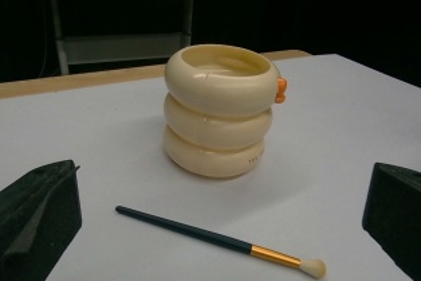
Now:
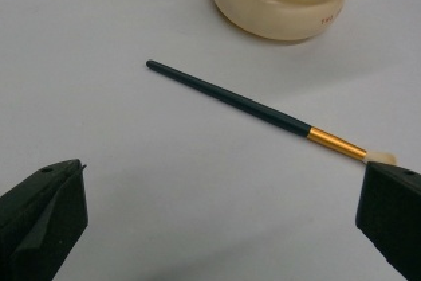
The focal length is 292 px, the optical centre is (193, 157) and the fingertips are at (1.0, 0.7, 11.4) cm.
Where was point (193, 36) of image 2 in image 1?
[153, 182]
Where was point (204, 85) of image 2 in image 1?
[163, 221]
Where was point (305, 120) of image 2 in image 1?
[246, 240]
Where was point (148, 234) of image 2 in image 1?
out of view
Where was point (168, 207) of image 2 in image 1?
out of view
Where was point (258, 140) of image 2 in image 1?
[210, 263]
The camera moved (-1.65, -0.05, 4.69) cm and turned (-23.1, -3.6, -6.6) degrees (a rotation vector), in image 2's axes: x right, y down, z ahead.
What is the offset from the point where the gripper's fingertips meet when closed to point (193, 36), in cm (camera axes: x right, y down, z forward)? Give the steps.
Match in image 1: (153, 182)
Lens distortion: small
With the camera's turn undone = (153, 182) rotated by (23.1, 3.6, 6.6) degrees = (175, 57)
Shift in y = 57 - 36 = 21 px
Pixels from centre = 57 - 157 = -100 px
Depth = (focal length * move down - pixels from centre * move ahead) / shift = (292 * (-0.05) - (-100) * 4.69) / 21 = (-14.6 - (-469)) / 21 = 454.4 / 21 = 21.6 cm
Right of the camera = (x - centre x) * depth / focal length = (193 - 193) * 21.6 / 292 = 0.0 cm
Down from the camera = (y - centre y) * depth / focal length = (36 - 157) * 21.6 / 292 = -9.0 cm
Offset = (right, down, depth) - fingertips = (0.0, -9.0, 21.6) - (1.0, 0.7, 11.4) = (-1.0, -9.7, 10.2) cm
Between the fingers? no
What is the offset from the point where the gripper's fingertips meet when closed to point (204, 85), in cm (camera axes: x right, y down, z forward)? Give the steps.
Match in image 1: (163, 221)
Lens distortion: small
With the camera's turn undone = (163, 221) rotated by (23.1, 3.6, 6.6) degrees = (181, 99)
Shift in x = 181 - 204 = -23 px
Pixels from centre = 181 - 193 = -12 px
Depth = (focal length * move right - pixels from centre * move ahead) / shift = (292 * (-1.65) - (-12) * 4.69) / (-23) = (-481.8 - (-56.28)) / (-23) = -425.52 / (-23) = 18.5 cm
Right of the camera = (x - centre x) * depth / focal length = (204 - 193) * 18.5 / 292 = 0.7 cm
Down from the camera = (y - centre y) * depth / focal length = (85 - 157) * 18.5 / 292 = -4.6 cm
Offset = (right, down, depth) - fingertips = (0.7, -4.6, 18.5) - (1.0, 0.7, 11.4) = (-0.3, -5.3, 7.1) cm
Between the fingers? no
